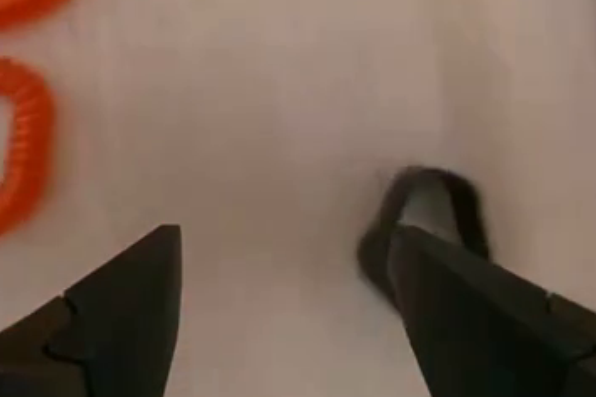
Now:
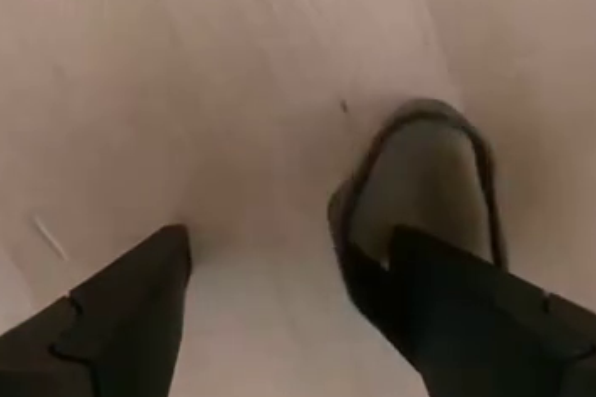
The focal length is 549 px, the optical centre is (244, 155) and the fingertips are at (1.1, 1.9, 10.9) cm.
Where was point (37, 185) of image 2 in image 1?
[147, 190]
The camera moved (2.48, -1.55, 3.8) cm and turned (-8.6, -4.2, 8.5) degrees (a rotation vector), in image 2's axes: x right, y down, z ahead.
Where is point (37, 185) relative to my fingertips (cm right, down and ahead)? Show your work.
Match in image 1: (147, 190)
Lens distortion: small
Without the rotation = (147, 190) rotated by (8.6, 4.2, -8.5) degrees = (188, 119)
Parallax in x = 188 − 37 = 151 px
Pixels from centre = 188 − 244 = -56 px
Depth = (focal length × move right − pixels from centre × move ahead) / parallax = (549 × 2.48 − (-56) × 3.8) / 151 = (1361.52 − (-212.8)) / 151 = 1574.32 / 151 = 10.4 cm
Right of the camera = (x − centre x) × depth / focal length = (37 − 244) × 10.4 / 549 = -3.9 cm
Down from the camera = (y − centre y) × depth / focal length = (185 − 155) × 10.4 / 549 = 0.6 cm
From the fingertips = (right, down, depth) − fingertips = (-3.9, 0.6, 10.4) − (1.1, 1.9, 10.9) = (-5.0, -1.3, -0.5) cm
Between the fingers? maybe
